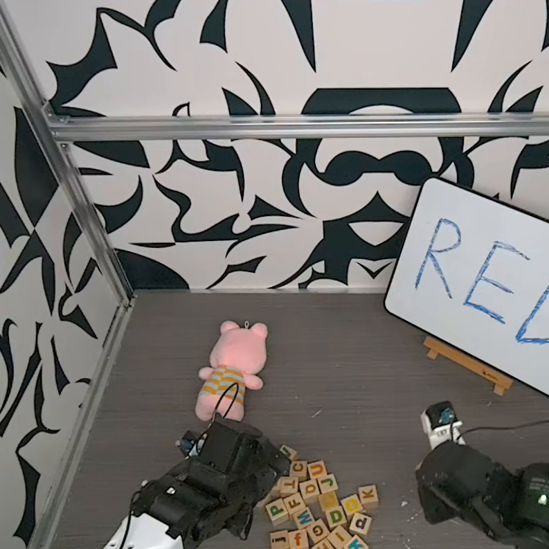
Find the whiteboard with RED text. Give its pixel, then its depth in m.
(534, 299), 0.951 m
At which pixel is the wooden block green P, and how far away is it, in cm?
(277, 511), 87.4 cm
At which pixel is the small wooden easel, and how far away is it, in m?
(502, 381), 1.019 m
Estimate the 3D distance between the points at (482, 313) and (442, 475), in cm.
52.4
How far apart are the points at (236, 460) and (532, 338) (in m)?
0.604
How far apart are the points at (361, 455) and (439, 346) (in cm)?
27.5
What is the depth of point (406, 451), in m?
0.972
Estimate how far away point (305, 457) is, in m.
0.950
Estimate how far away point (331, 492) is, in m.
0.894
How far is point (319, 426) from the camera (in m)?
1.015
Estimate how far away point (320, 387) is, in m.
1.056
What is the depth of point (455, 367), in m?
1.056
